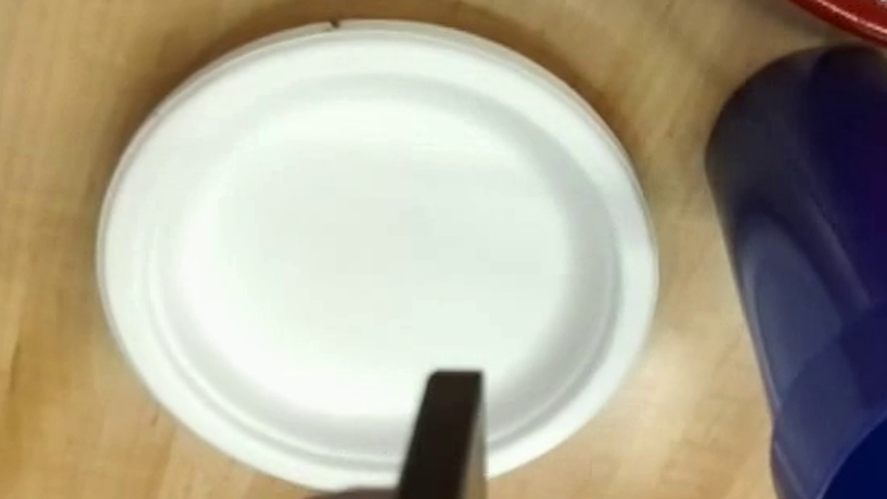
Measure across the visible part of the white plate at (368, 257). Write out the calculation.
Physical span ≈ 15.2 cm
Edges: (97, 280), (651, 227)
Span in the image = √((651 - 97)² + (280 - 227)²) = 557 px
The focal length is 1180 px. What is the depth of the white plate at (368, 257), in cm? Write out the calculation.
Distance = focal length × physical span / span in the image = 1180 × 15.2 / 557 = 32.2 cm
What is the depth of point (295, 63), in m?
0.292
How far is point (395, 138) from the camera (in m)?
0.315
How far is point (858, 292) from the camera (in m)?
0.229
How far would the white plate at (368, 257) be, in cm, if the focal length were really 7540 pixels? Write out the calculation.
Distance = focal length × physical span / span in the image = 7540 × 15.2 / 557 = 205.8 cm
